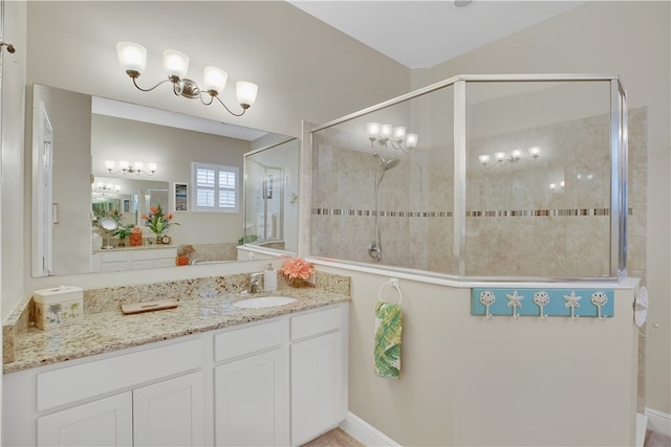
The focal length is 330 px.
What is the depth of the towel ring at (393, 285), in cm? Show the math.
Opposite edges: (398, 279), (398, 304)
True span ≈ 14.3 cm
Apparent span = 304 - 279 = 25 px
Distance from the camera = focal length · true span / apparent span = 330 · 14.3 / 25 = 188.8 cm
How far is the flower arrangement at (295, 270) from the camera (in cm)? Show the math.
Opposite edges: (280, 269), (314, 269)
True span ≈ 24.5 cm
Apparent span = 314 - 280 = 34 px
Distance from the camera = focal length · true span / apparent span = 330 · 24.5 / 34 = 237.8 cm
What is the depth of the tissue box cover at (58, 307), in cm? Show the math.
Opposite edges: (34, 307), (83, 307)
True span ≈ 22.3 cm
Apparent span = 83 - 34 = 49 px
Distance from the camera = focal length · true span / apparent span = 330 · 22.3 / 49 = 150.2 cm
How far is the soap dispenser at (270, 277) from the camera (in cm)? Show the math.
Opposite edges: (270, 262), (270, 291)
True span ≈ 20.1 cm
Apparent span = 291 - 262 = 29 px
Distance from the camera = focal length · true span / apparent span = 330 · 20.1 / 29 = 228.7 cm
